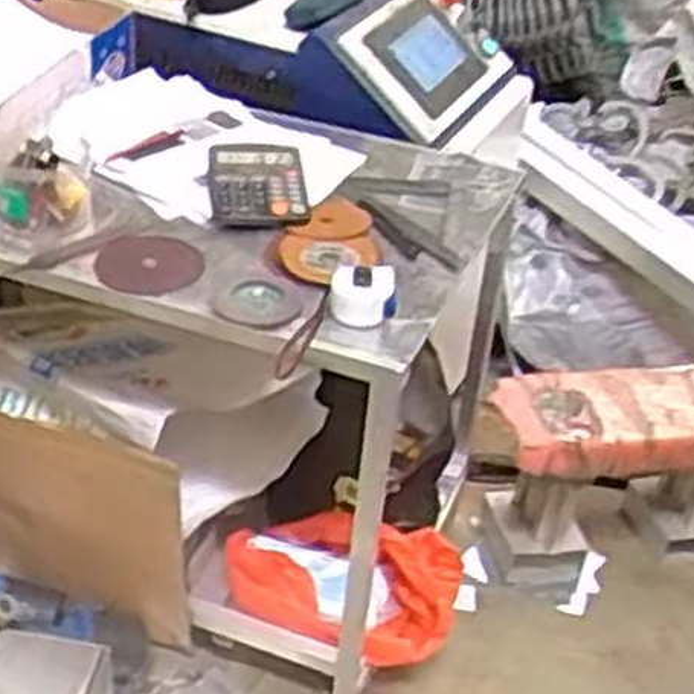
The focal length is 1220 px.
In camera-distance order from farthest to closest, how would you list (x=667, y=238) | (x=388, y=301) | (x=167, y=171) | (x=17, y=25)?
1. (x=667, y=238)
2. (x=17, y=25)
3. (x=167, y=171)
4. (x=388, y=301)

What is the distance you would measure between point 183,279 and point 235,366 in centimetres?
24.1

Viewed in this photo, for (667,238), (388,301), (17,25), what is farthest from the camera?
(667,238)

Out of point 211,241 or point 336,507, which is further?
point 336,507

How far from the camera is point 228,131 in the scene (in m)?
1.565

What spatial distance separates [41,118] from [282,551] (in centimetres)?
64.3

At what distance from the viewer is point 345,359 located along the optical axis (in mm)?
1218

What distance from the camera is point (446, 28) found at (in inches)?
70.73

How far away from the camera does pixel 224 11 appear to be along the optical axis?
65.50 inches

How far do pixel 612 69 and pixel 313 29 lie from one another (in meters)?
0.734

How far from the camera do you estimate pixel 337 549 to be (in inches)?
62.76

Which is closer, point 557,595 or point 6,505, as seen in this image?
point 6,505

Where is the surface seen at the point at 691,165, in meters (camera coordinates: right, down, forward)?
(0.546, -0.288, 2.006)

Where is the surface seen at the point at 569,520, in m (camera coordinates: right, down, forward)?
(0.325, 0.255, 1.813)

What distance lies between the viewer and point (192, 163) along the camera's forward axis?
1477 mm

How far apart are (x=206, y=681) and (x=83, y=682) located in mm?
224

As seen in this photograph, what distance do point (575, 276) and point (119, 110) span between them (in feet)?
2.662

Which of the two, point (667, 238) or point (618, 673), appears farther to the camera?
point (667, 238)

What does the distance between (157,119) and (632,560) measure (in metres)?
0.941

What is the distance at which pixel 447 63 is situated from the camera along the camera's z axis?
1.776 meters

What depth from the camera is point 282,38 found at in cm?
164.8

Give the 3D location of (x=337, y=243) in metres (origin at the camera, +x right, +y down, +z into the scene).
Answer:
(-0.011, -0.114, 1.357)

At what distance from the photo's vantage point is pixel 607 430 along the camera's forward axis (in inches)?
64.41
